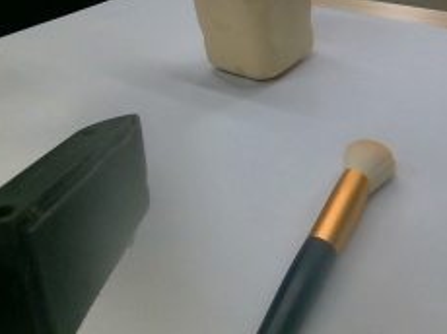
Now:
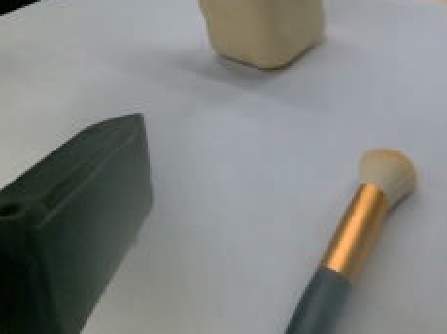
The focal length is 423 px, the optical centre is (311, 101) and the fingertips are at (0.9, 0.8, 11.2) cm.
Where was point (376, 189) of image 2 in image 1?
[359, 173]
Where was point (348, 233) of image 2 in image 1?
[334, 210]
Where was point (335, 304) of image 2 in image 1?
[321, 271]
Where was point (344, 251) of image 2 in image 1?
[331, 224]
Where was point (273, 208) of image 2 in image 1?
[265, 196]
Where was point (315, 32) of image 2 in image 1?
[305, 47]
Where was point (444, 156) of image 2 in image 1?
[421, 150]
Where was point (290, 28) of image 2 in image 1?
[281, 42]
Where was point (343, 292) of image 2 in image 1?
[329, 260]
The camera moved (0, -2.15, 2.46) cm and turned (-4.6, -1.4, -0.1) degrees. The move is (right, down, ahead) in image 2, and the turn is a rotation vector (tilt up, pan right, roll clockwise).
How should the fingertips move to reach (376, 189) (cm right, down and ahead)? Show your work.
Match in image 1: (359, 173)
Lens distortion: small
With the camera's turn undone = (359, 173) rotated by (4.6, 1.4, 0.1) degrees = (369, 139)
Disparity in y = 139 − 189 = -50 px
Pixels from centre = 139 − 101 = 38 px
Depth = (focal length × move down − pixels from centre × move ahead) / disparity = (423 × (-2.15) − 38 × 2.46) / (-50) = (-909.45 − 93.48) / (-50) = -1002.93 / (-50) = 20.1 cm
Right of the camera = (x − centre x) × depth / focal length = (376 − 311) × 20.1 / 423 = 3.1 cm
Down from the camera = (y − centre y) × depth / focal length = (189 − 101) × 20.1 / 423 = 4.2 cm
Offset = (right, down, depth) − fingertips = (3.1, 4.2, 20.1) − (0.9, 0.8, 11.2) = (2.2, 3.4, 8.9) cm
Would closing now pinch that exact spot? no
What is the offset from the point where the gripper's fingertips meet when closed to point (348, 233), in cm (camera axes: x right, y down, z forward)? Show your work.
Match in image 1: (334, 210)
Lens distortion: small
With the camera's turn undone = (334, 210) rotated by (4.6, 1.4, 0.1) degrees = (344, 175)
Disparity in y = 175 − 233 = -58 px
Pixels from centre = 175 − 101 = 74 px
Depth = (focal length × move down − pixels from centre × move ahead) / disparity = (423 × (-2.15) − 74 × 2.46) / (-58) = (-909.45 − 182.04) / (-58) = -1091.49 / (-58) = 18.8 cm
Right of the camera = (x − centre x) × depth / focal length = (348 − 311) × 18.8 / 423 = 1.6 cm
Down from the camera = (y − centre y) × depth / focal length = (233 − 101) × 18.8 / 423 = 5.9 cm
Offset = (right, down, depth) − fingertips = (1.6, 5.9, 18.8) − (0.9, 0.8, 11.2) = (0.7, 5.1, 7.6) cm
Would closing now pinch that exact spot? no
